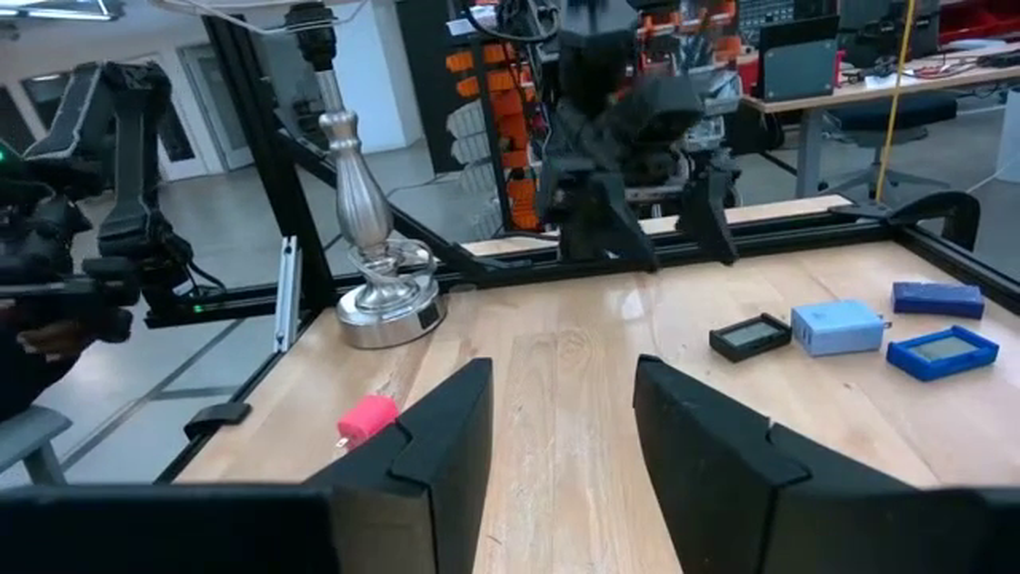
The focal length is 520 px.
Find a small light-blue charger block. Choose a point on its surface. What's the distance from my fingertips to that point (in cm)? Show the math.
Where the fingertips would meet: pixel (562, 376), depth ≈ 10.9 cm
Small light-blue charger block: pixel (837, 327), depth ≈ 40.6 cm
Forward = object depth - fingertip depth = 40.6 - 10.9 = 29.7 cm
Right of the fingertips ≈ 24.8 cm
Down from the fingertips ≈ 1.2 cm
Straight-line distance = √(forward² + right² + down²) = √(29.7² + 24.8² + 1.2²) = 38.7 cm
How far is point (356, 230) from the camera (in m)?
0.538
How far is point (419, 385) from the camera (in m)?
0.482
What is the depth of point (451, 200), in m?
3.415
